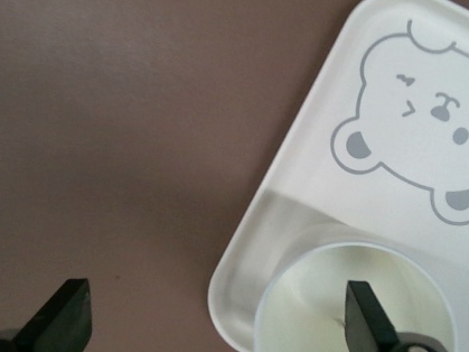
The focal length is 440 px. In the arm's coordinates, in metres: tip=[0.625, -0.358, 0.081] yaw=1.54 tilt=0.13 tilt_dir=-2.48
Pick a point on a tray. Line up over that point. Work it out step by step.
Tray: at (444, 135)
Where the gripper would land: (238, 252)
Gap right in the image: about 0.115 m
Gap up in the image: about 0.065 m
Image right, in the arm's axes = (cos(yaw), sin(yaw)) = (cos(1.54), sin(1.54)) = (0.031, 1.000)
Image up, in the arm's axes = (-sin(yaw), cos(yaw)) = (-1.000, 0.031)
Move = gap right * image right + gap up * image up = 0.115 * (0.031, 1.000) + 0.065 * (-1.000, 0.031) = (-0.061, 0.117) m
Goal = tip + move = (0.625, -0.358) + (-0.061, 0.117) = (0.564, -0.241) m
Length of the move = sqrt((-0.061)^2 + 0.117^2) = 0.132 m
Already lined up (within 0.02 m)? 0.132 >= 0.02, so no
